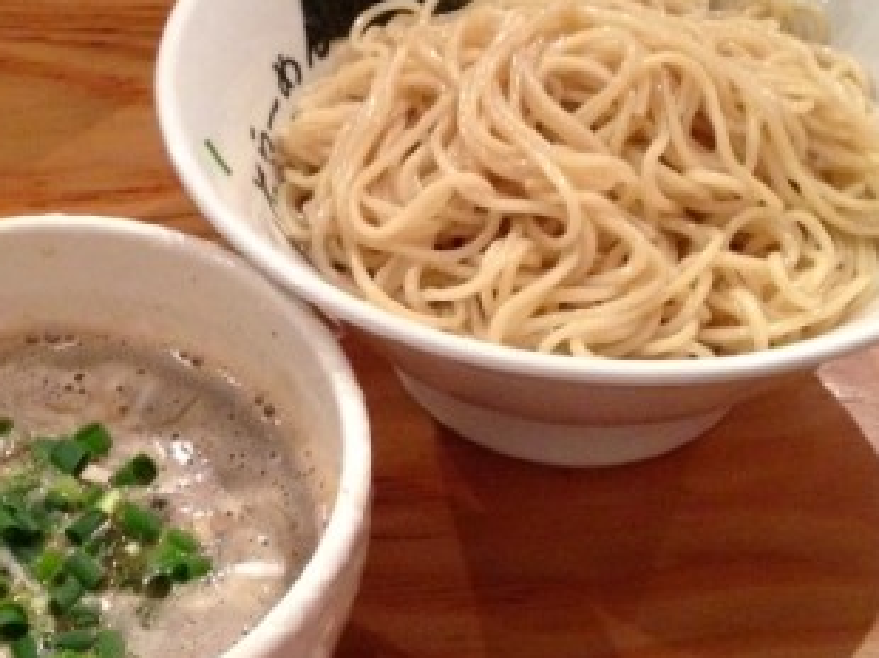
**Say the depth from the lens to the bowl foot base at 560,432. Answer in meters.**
0.586 m

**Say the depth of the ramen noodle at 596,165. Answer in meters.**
0.612 m

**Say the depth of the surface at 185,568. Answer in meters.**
0.516 m

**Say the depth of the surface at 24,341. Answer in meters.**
0.559 m

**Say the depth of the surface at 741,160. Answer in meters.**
0.632 m

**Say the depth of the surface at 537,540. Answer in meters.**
0.583 m

